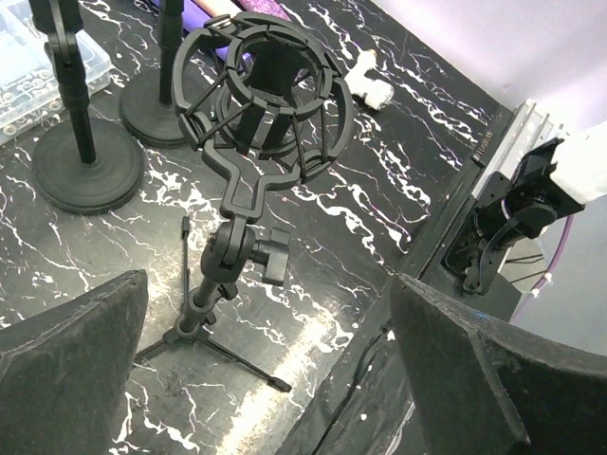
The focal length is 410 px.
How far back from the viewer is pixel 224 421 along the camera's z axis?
0.393m

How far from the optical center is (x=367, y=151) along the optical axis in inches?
22.92

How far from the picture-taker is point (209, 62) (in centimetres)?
54.9

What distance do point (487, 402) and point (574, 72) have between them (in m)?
0.756

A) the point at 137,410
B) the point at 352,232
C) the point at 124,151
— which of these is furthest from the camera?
the point at 352,232

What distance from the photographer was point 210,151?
0.186 meters

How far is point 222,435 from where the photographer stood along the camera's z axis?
1.273 ft

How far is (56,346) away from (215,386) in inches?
13.70

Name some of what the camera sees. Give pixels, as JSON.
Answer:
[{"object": "empty shock mount", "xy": [267, 95]}]

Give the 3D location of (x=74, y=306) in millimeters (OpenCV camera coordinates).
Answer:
(-58, 20, 100)

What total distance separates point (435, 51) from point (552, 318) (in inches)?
18.16

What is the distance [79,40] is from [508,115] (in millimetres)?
662

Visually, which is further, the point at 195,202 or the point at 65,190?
the point at 195,202

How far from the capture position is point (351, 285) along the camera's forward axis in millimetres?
495

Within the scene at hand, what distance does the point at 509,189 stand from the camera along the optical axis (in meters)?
0.498

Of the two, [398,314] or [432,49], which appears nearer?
[398,314]

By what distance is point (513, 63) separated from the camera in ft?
2.321

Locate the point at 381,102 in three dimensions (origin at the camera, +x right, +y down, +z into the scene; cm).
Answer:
(11.0, -17.6, 59.1)
